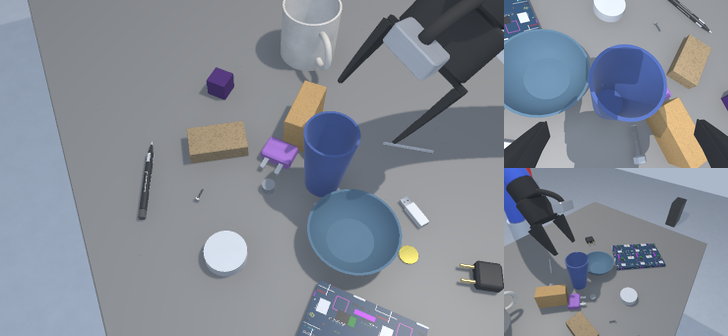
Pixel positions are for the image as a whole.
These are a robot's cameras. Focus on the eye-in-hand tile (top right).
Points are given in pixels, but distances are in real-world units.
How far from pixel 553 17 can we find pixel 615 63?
161 millimetres

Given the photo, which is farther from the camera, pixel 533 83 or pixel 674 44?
pixel 674 44

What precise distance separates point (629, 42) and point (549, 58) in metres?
0.13

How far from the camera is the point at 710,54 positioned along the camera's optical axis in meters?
0.31

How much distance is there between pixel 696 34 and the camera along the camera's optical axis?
0.32 metres

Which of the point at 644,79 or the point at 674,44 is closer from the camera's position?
the point at 644,79

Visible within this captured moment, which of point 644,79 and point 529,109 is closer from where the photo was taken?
point 644,79

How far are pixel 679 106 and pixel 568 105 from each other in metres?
0.14

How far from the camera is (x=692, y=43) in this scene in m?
0.28

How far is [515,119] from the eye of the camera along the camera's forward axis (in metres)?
0.21

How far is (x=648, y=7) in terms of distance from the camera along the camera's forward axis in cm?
30.9

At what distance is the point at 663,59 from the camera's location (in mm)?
283

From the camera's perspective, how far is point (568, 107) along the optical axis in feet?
0.64

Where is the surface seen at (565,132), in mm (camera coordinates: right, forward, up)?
(-67, 220, -65)

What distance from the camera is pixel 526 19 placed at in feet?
0.79

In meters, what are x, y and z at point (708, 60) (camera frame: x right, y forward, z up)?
(0.175, 0.303, 0.045)

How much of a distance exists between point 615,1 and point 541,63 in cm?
15.8
